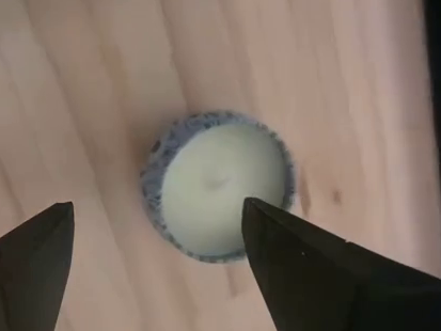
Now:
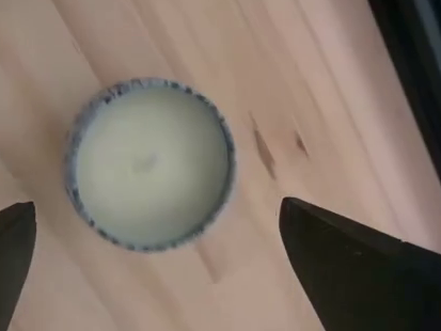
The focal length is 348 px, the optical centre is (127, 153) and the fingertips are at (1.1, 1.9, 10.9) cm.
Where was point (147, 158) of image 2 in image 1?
[221, 181]
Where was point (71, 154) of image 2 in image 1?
[162, 163]
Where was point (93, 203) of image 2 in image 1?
[168, 209]
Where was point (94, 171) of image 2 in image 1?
[178, 182]
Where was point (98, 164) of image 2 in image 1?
[181, 178]
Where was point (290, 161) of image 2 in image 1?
[324, 207]
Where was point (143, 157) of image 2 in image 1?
[218, 180]
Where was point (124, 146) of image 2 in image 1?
[206, 167]
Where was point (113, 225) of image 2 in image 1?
[179, 232]
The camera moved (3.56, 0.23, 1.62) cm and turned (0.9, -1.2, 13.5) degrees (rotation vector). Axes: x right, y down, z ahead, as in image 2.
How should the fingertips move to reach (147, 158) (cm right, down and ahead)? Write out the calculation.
Same point in image 1: (221, 181)
Lens distortion: small
Corrected for the turn = (221, 181) rotated by (-0.9, 1.2, -13.5) degrees = (234, 163)
Shift in x = 234 - 147 = 87 px
Pixels from centre = 234 - 127 = 107 px
Depth = (focal length · move right - pixels from centre · move ahead) / shift = (348 · 3.56 - 107 · 1.62) / 87 = (1238.88 - 173.34) / 87 = 1065.54 / 87 = 12.2 cm
Right of the camera = (x - centre x) · depth / focal length = (147 - 127) · 12.2 / 348 = 0.7 cm
Down from the camera = (y - centre y) · depth / focal length = (158 - 153) · 12.2 / 348 = 0.2 cm
From the fingertips = (right, down, depth) - fingertips = (0.7, 0.2, 12.2) - (1.1, 1.9, 10.9) = (-0.4, -1.7, 1.3) cm
Is that point where the fingertips would close? no
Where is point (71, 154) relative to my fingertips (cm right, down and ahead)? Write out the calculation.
Same point in image 1: (162, 163)
Lens distortion: small
Corrected for the turn = (162, 163) rotated by (-0.9, 1.2, -13.5) degrees = (171, 159)
Shift in x = 171 - 71 = 100 px
Pixels from centre = 171 - 127 = 44 px
Depth = (focal length · move right - pixels from centre · move ahead) / shift = (348 · 3.56 - 44 · 1.62) / 100 = (1238.88 - 71.28) / 100 = 1167.6 / 100 = 11.7 cm
Right of the camera = (x - centre x) · depth / focal length = (71 - 127) · 11.7 / 348 = -1.9 cm
Down from the camera = (y - centre y) · depth / focal length = (154 - 153) · 11.7 / 348 = 0.0 cm
From the fingertips = (right, down, depth) - fingertips = (-1.9, 0.0, 11.7) - (1.1, 1.9, 10.9) = (-3.0, -1.9, 0.8) cm
Is that point where the fingertips would close? maybe
